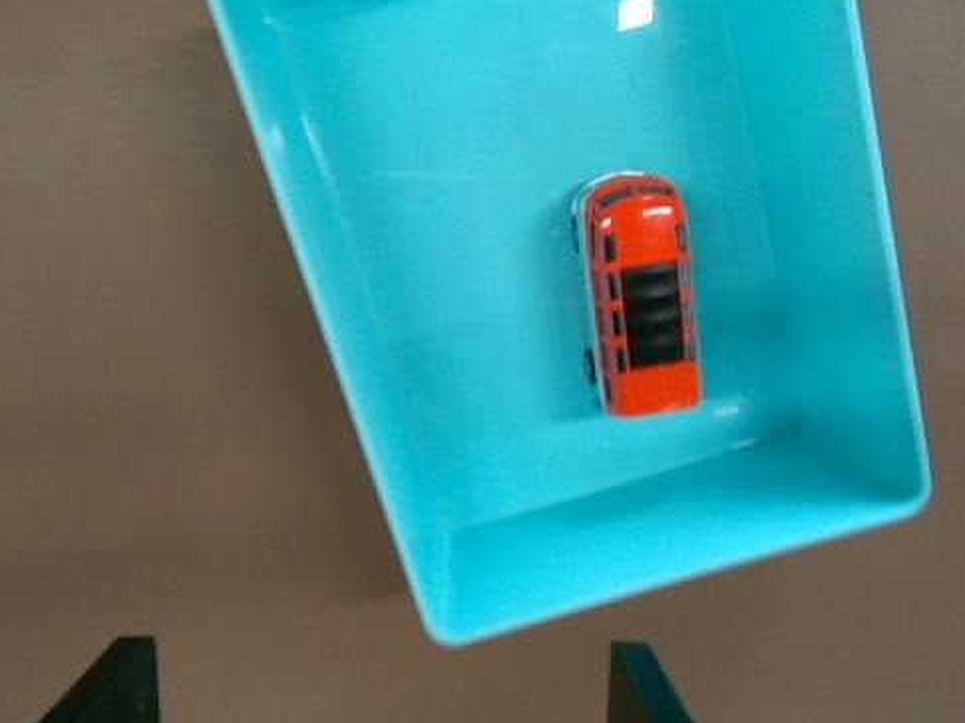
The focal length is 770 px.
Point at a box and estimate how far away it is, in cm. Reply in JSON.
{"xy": [398, 496], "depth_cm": 36.7}
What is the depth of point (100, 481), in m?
0.443
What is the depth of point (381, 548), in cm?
45.7
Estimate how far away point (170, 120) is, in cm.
39.8
